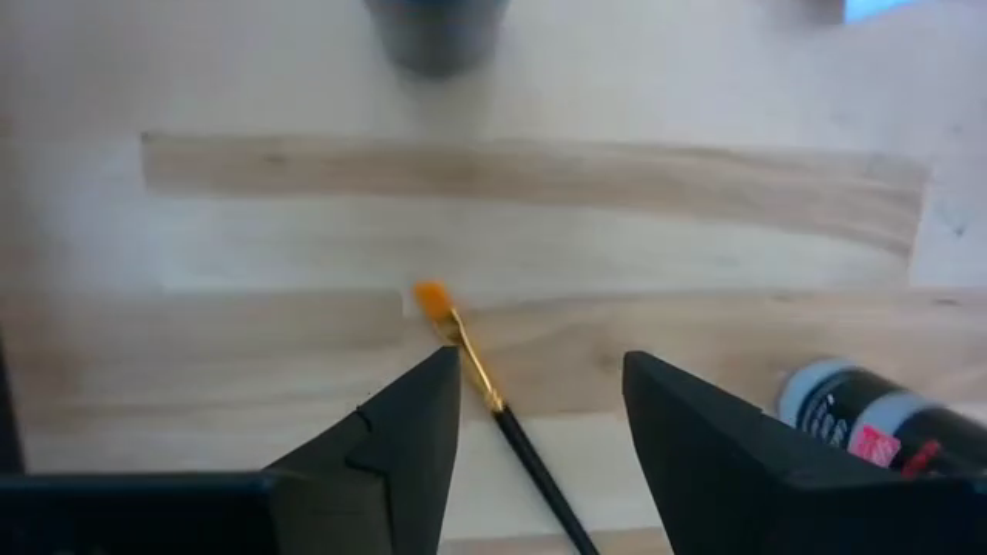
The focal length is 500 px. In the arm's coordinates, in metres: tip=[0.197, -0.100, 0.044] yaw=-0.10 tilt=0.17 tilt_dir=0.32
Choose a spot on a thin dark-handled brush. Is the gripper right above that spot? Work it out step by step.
Thin dark-handled brush: pixel (481, 378)
Where the gripper would land: (507, 303)
Error right in the picture: about -0.009 m
Error up in the picture: about -0.024 m
Picture right, in the arm's axes = (cos(yaw), sin(yaw)) = (cos(-0.10), sin(-0.10)) = (0.995, -0.100)
Picture up, in the arm's axes = (-sin(yaw), cos(yaw)) = (0.100, 0.995)
Move = error right * picture right + error up * picture up = -0.009 * (0.995, -0.100) + (-0.024) * (0.100, 0.995) = (-0.011, -0.023) m
Goal = tip + move = (0.197, -0.100) + (-0.011, -0.023) = (0.186, -0.123) m
Length of the move = sqrt((-0.011)^2 + (-0.023)^2) = 0.025 m
Lined up (within 0.02 m)? 0.025 >= 0.02, so no
